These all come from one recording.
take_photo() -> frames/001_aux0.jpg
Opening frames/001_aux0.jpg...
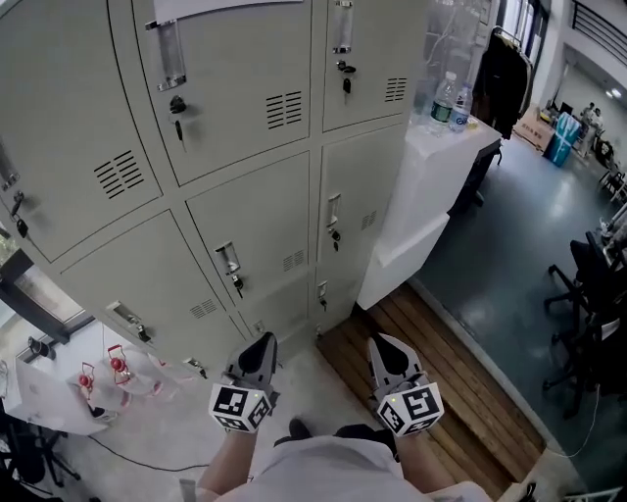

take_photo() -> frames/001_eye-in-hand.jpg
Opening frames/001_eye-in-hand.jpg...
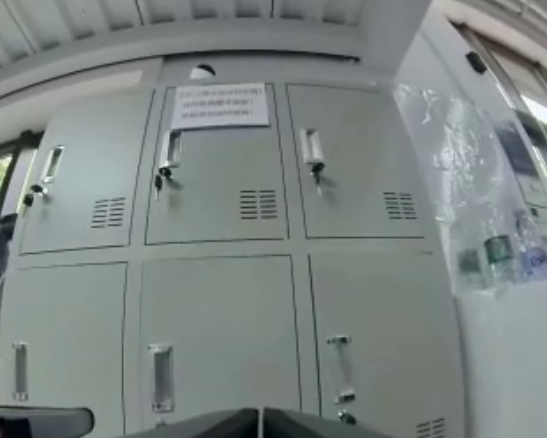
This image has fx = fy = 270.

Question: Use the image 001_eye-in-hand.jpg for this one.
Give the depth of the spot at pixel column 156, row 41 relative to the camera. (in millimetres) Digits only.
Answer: 1302

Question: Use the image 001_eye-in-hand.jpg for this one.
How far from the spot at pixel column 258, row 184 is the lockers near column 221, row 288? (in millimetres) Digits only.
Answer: 214

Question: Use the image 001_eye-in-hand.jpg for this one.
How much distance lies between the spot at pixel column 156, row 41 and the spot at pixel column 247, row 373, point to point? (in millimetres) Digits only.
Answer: 1645

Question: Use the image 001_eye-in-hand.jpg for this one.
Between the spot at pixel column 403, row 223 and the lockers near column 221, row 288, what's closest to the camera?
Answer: lockers near column 221, row 288

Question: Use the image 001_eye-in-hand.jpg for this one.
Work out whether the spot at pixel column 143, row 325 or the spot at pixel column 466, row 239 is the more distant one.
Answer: spot at pixel column 466, row 239

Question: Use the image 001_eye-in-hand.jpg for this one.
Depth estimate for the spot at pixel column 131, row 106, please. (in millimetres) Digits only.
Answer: 599

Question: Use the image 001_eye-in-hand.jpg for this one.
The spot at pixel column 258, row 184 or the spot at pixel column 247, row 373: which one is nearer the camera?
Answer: spot at pixel column 247, row 373

